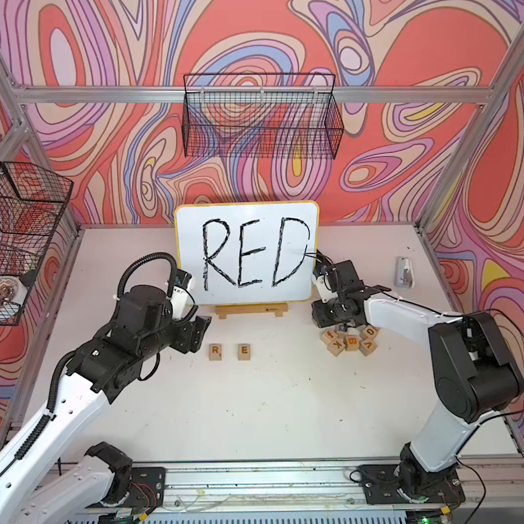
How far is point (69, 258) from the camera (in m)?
1.188
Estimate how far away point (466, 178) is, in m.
1.042
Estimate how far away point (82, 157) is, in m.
1.067
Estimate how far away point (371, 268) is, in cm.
110.4
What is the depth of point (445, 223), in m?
1.148
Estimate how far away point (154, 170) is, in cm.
110.6
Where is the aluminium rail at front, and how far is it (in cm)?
(484, 485), 66.6 cm
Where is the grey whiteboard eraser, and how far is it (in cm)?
(404, 268), 108.4 cm
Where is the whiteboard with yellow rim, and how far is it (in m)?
(233, 252), 0.914 m
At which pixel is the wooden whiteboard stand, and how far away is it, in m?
(222, 311), 0.967 m
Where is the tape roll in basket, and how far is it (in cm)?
(9, 287), 73.9 cm
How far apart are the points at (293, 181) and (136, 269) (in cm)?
73.9
